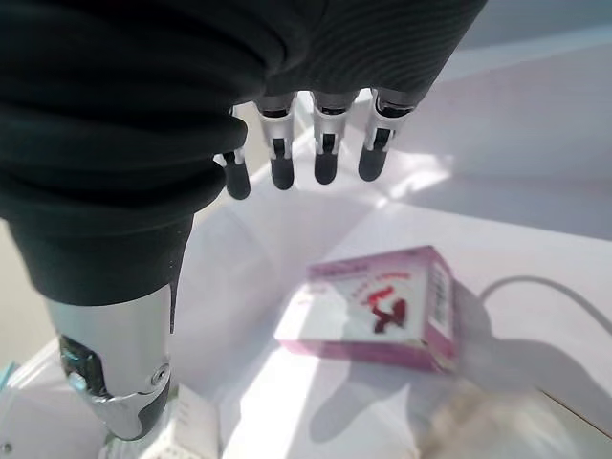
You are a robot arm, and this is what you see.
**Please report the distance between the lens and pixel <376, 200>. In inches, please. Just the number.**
12.2

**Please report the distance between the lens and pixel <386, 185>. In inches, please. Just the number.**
12.2

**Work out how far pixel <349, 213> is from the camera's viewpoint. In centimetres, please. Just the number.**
30.5

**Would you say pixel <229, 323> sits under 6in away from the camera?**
No.

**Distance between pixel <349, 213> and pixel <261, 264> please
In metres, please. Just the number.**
0.104

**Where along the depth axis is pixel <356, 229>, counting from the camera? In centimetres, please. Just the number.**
30.6

